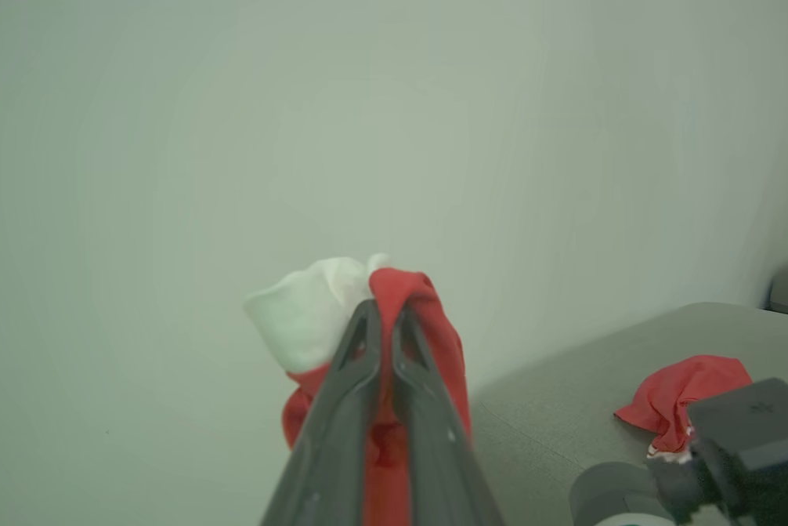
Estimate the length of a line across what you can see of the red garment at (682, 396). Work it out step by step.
Actual size ≈ 13.9 cm
Edges: (649, 431), (721, 357)
Size in pixels = sqrt((721 - 649)^2 + (431 - 357)^2) = 103 px
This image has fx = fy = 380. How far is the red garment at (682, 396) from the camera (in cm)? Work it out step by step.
Distance = focal length * actual size / size in pixels = 380 * 13.9 / 103 = 51.3 cm
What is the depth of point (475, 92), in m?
0.567
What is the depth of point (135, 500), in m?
0.466
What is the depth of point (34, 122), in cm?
32.8
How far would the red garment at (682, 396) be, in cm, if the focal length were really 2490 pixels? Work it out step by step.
Distance = focal length * actual size / size in pixels = 2490 * 13.9 / 103 = 336.0 cm
